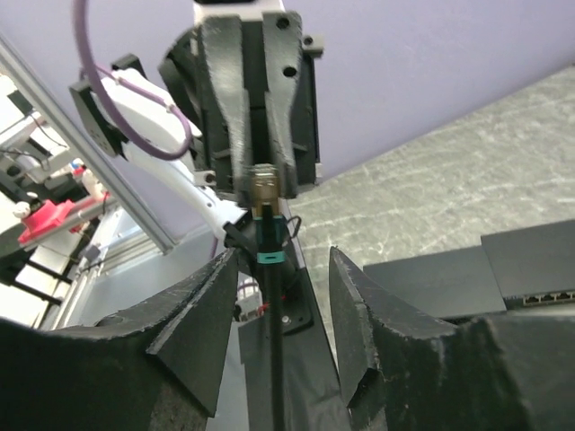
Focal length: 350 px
Question: Pixel (x=63, y=273) closer than pixel (x=486, y=163)?
Answer: No.

Question: Report the depth value at pixel (x=339, y=206). A rough figure will do.
Answer: 27 in.

Question: Depth to pixel (x=298, y=133), please. A rough figure will do.
Answer: 8 in.

